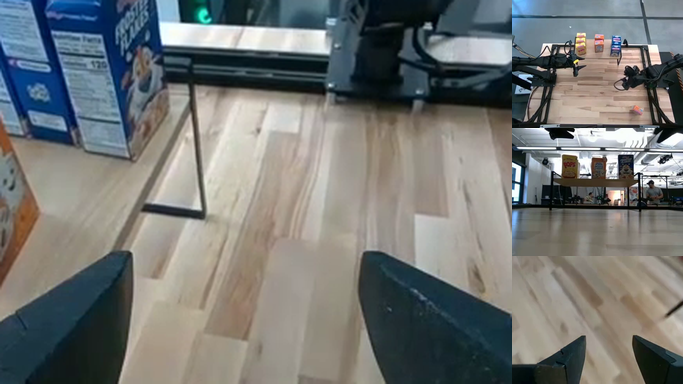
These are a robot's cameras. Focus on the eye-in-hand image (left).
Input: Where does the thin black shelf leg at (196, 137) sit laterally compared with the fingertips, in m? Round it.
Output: 0.02m to the left.
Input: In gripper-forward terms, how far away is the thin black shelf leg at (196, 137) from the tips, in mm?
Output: 434mm.
